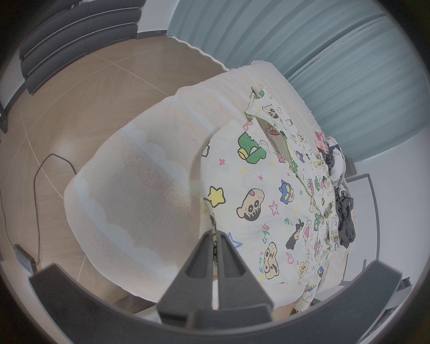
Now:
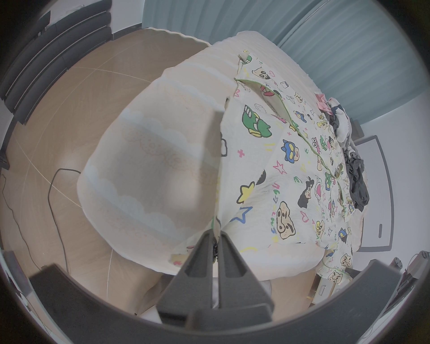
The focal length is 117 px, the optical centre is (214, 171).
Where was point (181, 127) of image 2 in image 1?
[184, 160]
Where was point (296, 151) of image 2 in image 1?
[291, 193]
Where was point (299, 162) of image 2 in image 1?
[293, 203]
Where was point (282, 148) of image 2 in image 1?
[279, 188]
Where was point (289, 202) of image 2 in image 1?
[277, 243]
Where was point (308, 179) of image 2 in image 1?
[298, 222]
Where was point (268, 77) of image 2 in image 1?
[276, 116]
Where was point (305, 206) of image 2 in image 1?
[292, 248]
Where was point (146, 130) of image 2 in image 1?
[147, 156]
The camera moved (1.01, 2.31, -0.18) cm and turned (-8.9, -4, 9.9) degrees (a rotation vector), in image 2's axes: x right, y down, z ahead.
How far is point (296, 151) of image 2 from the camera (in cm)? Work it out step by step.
In image 1: (291, 193)
Lens distortion: too large to triangulate
Depth ≈ 19.1 cm
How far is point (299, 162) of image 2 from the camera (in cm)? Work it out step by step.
In image 1: (293, 203)
Lens distortion: too large to triangulate
Depth ≈ 18.9 cm
